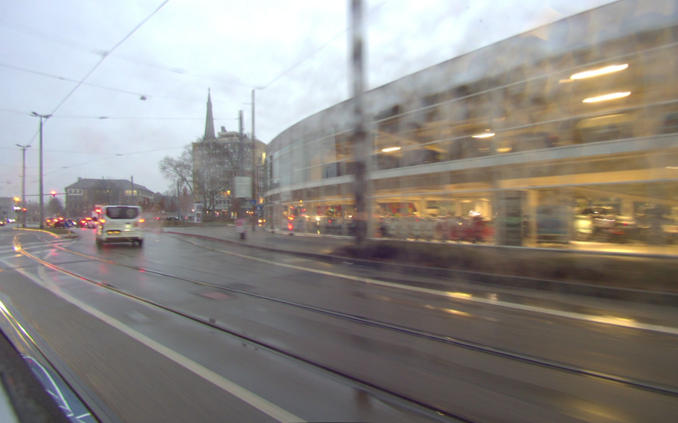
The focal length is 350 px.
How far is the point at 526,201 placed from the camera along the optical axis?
41.2 ft

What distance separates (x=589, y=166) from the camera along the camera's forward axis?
1124 centimetres

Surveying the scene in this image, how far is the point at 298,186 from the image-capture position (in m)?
22.5

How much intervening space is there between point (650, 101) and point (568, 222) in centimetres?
405

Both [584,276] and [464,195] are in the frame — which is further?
[464,195]

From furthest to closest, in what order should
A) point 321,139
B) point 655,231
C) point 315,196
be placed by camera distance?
point 315,196 > point 321,139 > point 655,231

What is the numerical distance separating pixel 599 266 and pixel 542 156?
5.62 m

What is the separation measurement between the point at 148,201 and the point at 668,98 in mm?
77639

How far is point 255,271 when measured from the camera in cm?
3136

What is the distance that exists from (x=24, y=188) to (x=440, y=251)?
7628 centimetres

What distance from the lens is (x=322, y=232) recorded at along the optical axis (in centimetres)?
2013

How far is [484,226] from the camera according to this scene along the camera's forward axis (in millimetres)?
13378

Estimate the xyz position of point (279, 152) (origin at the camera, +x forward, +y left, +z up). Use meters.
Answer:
(25.35, 3.91, 4.04)

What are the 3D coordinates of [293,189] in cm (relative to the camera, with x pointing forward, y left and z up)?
(2347, 270, 133)

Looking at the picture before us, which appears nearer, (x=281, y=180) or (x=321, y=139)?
(x=321, y=139)

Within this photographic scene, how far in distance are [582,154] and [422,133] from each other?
1170 cm

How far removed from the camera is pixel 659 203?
30.5 ft

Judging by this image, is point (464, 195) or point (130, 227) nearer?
point (130, 227)

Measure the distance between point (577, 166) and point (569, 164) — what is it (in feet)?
3.71

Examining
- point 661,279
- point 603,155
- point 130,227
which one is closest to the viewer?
point 661,279

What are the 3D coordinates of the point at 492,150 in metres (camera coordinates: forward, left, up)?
(13.26, -5.95, 2.20)

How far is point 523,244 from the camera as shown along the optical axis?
11610 millimetres

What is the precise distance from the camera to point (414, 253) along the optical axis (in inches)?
373
